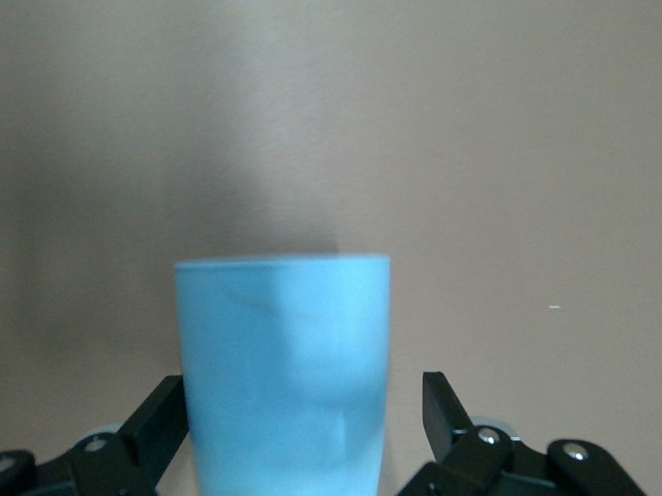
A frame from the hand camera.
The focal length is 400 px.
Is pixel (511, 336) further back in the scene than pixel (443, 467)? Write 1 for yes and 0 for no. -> 1
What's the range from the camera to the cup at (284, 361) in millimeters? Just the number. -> 123
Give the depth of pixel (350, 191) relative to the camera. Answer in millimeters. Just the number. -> 206
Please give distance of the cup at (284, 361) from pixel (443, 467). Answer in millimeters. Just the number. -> 53
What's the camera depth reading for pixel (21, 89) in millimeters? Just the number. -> 187
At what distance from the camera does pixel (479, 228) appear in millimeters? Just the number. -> 217
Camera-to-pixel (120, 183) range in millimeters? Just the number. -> 187
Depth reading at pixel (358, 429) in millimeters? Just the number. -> 134
